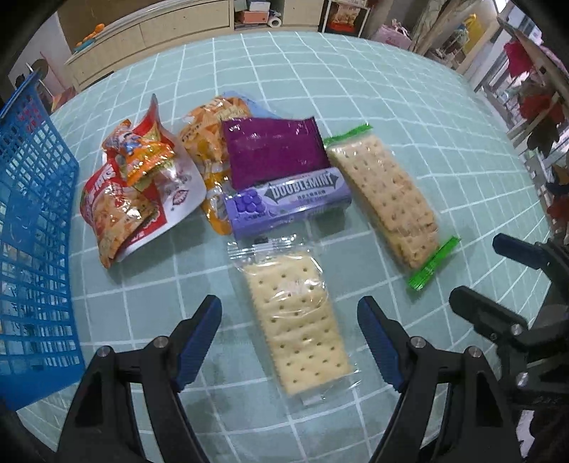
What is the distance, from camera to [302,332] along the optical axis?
109 mm

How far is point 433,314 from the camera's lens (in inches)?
5.57

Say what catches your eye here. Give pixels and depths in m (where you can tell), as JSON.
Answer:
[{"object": "small clear-wrapped square cracker pack", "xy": [297, 313]}, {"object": "blue plastic mesh basket", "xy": [32, 228]}, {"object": "purple Doublemint gum box", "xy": [288, 201], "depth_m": 0.126}]

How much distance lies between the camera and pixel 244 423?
111 millimetres

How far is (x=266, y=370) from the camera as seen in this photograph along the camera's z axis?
4.93 inches

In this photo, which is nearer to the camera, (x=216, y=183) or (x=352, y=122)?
(x=216, y=183)

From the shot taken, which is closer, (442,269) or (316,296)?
(316,296)

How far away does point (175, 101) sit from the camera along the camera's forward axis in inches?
7.57

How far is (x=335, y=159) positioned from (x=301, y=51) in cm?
22.8

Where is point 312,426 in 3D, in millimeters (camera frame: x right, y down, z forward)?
(18, 132, 113)

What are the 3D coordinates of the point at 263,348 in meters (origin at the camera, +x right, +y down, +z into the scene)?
(-0.015, 0.071, 0.130)

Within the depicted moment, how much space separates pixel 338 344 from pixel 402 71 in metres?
0.40

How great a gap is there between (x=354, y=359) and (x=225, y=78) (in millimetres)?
312

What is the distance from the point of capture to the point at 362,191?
0.488 feet

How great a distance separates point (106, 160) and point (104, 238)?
0.07 metres

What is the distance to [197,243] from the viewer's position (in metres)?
0.14

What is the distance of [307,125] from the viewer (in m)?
0.14

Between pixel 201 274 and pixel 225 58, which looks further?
pixel 225 58
